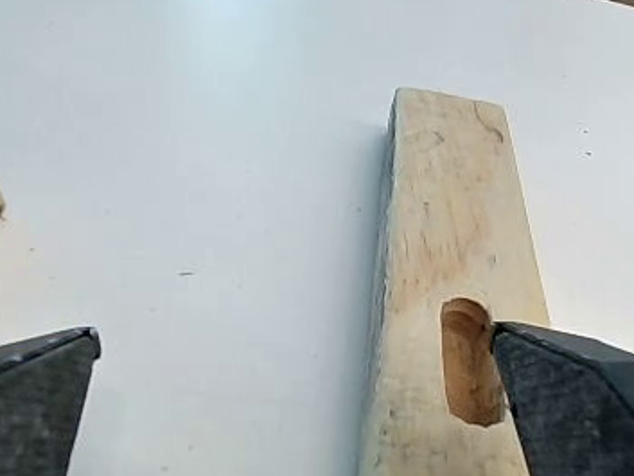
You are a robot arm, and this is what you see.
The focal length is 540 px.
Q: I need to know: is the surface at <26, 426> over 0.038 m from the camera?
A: Yep
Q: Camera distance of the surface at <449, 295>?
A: Roughly 0.123 m
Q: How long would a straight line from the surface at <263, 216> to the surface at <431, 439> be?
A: Roughly 0.091 m
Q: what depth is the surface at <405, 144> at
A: Roughly 0.171 m
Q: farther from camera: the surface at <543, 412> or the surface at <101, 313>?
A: The surface at <101, 313>
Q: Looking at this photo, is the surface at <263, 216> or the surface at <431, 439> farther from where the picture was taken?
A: The surface at <263, 216>
